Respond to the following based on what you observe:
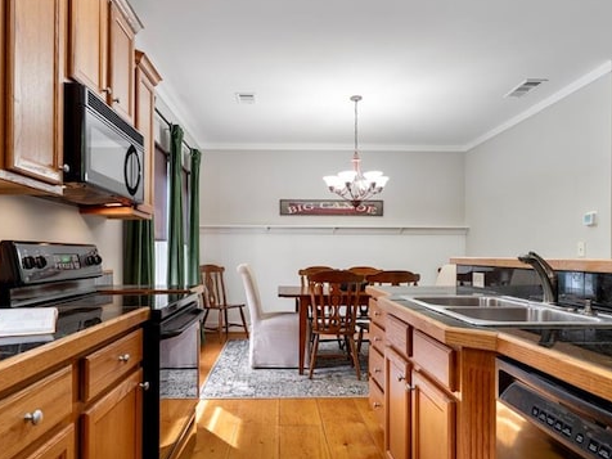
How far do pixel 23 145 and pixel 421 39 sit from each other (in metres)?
2.62

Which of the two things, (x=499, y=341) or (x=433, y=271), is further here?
(x=433, y=271)

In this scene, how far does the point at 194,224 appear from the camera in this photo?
483 centimetres

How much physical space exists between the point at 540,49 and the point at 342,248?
324 centimetres

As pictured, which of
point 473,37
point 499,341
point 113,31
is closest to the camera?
point 499,341

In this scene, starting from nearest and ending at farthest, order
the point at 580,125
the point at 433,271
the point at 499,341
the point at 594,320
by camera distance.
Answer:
the point at 499,341, the point at 594,320, the point at 580,125, the point at 433,271

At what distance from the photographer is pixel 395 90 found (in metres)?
3.82

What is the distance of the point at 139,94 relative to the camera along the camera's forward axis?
2225mm

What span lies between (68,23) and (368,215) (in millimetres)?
4609

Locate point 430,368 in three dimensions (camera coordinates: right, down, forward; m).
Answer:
(0.41, 0.46, 1.32)

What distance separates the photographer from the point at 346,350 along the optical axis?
4040 millimetres

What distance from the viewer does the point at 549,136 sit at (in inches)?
162

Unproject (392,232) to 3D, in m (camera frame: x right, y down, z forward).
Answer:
(1.22, 0.04, 5.71)

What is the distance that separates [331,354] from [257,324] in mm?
913

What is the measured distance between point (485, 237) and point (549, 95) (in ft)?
6.31

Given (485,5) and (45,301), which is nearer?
(45,301)

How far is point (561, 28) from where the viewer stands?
2844 millimetres

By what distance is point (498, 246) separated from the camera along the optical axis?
504 centimetres

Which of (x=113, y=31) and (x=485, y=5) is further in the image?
(x=485, y=5)

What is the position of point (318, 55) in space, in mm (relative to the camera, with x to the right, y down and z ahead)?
(89, -1315, 3114)

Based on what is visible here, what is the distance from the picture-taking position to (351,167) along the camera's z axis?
576 centimetres

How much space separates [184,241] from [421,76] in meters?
2.95

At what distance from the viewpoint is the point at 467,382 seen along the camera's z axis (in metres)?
1.11
